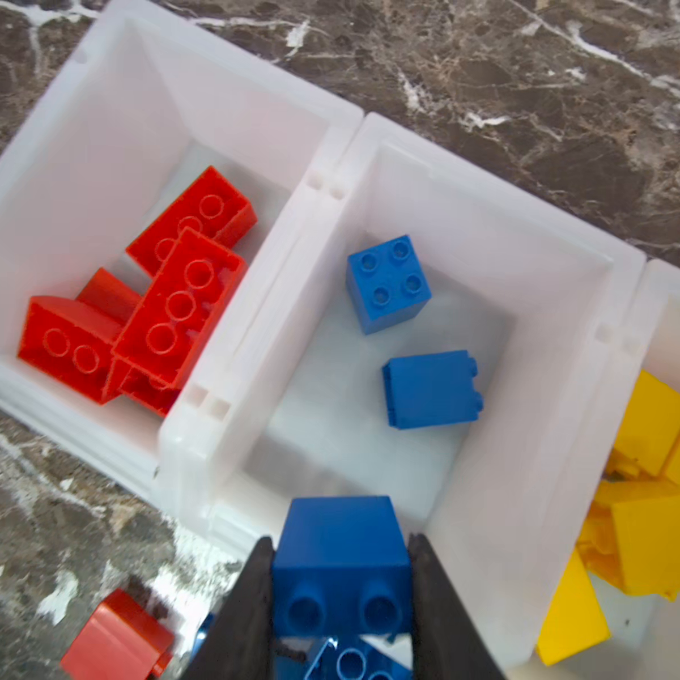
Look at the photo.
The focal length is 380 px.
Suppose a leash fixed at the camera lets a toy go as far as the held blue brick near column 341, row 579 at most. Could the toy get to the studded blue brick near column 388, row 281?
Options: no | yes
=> no
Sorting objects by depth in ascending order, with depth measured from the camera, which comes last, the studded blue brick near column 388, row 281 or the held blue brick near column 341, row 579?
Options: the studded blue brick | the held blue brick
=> the studded blue brick
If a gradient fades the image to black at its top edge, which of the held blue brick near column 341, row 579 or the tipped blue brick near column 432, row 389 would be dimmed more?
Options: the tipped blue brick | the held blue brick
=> the tipped blue brick
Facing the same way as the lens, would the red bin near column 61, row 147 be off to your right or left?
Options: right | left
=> left
